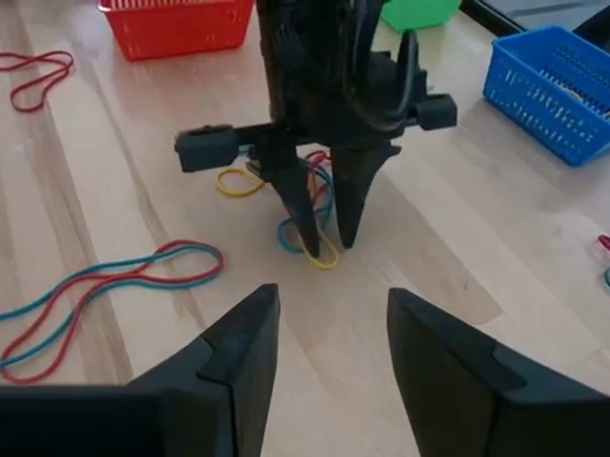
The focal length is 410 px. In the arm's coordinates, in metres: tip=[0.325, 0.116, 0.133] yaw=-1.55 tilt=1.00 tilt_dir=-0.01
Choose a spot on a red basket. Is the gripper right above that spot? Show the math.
Red basket: pixel (162, 27)
Spot straight below the gripper: (306, 421)
Offset right in the image ≈ -0.137 m
Offset up in the image ≈ 0.338 m
Image right, in the arm's axes = (cos(yaw), sin(yaw)) = (cos(-1.55), sin(-1.55)) = (0.021, -1.000)
Image up, in the arm's axes = (-sin(yaw), cos(yaw)) = (1.000, 0.021)
Move = offset right × image right + offset up × image up = -0.137 × (0.021, -1.000) + 0.338 × (1.000, 0.021) = (0.335, 0.144) m
New position = tip + move = (0.325, 0.116) + (0.335, 0.144) = (0.660, 0.260) m
Length of the move = √(0.335² + 0.144²) = 0.365 m
Lined up (within 0.02 m)? 0.365 ≥ 0.02, so no
